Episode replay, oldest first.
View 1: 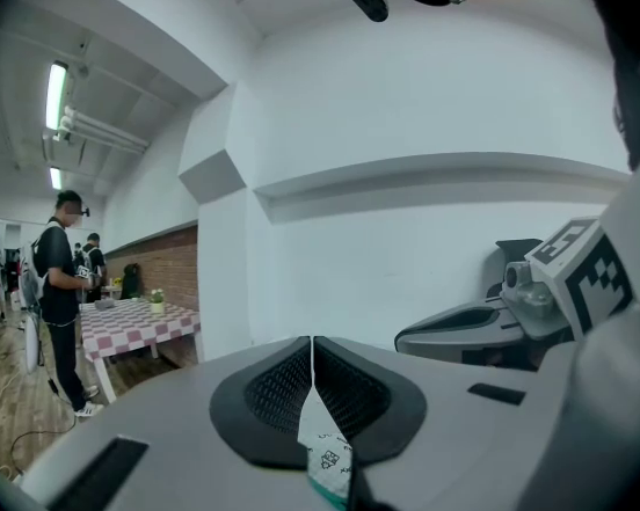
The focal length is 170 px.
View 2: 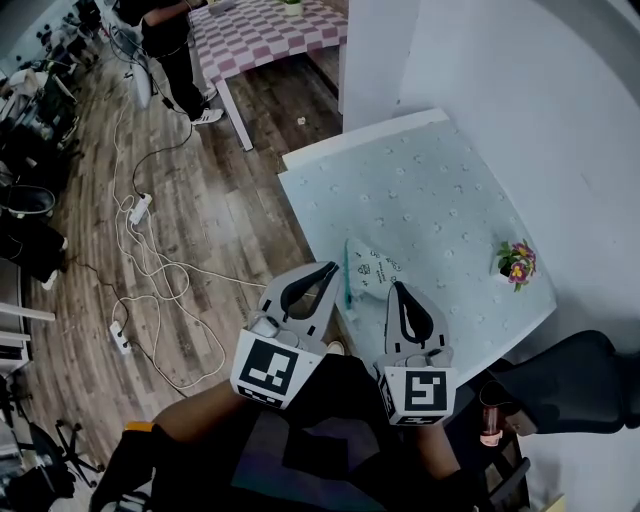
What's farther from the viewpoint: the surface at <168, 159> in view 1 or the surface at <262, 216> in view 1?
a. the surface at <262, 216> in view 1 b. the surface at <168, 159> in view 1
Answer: b
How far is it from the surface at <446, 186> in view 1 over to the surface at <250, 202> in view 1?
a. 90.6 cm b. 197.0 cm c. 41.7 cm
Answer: a
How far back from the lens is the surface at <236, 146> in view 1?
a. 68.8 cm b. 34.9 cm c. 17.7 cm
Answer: a
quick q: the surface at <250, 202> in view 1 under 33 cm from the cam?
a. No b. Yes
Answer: a
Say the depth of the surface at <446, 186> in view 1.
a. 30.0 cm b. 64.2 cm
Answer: b
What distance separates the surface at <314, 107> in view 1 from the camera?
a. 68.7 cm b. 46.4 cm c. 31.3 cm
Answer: a
